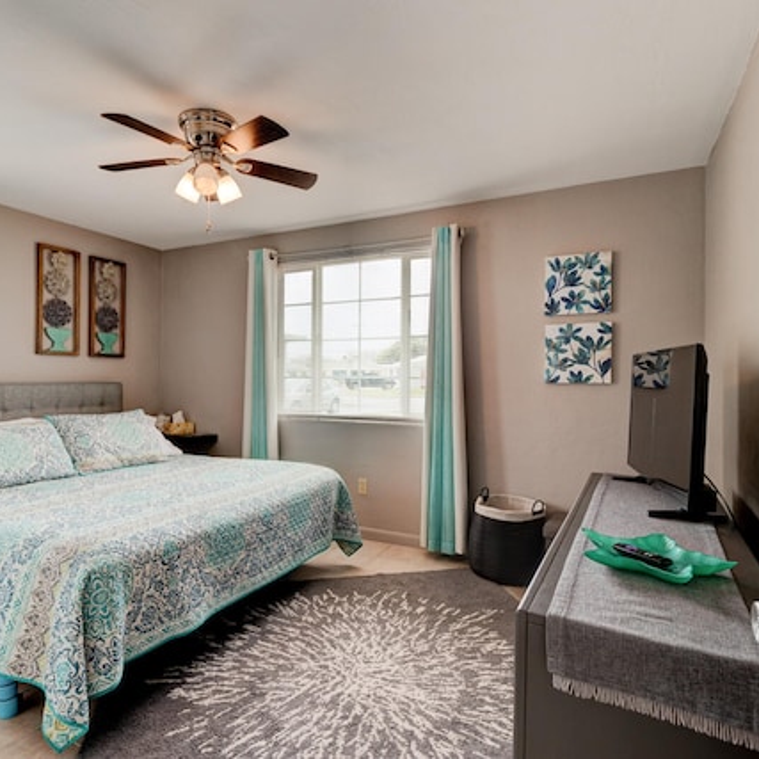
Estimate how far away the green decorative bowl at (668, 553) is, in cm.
129.9
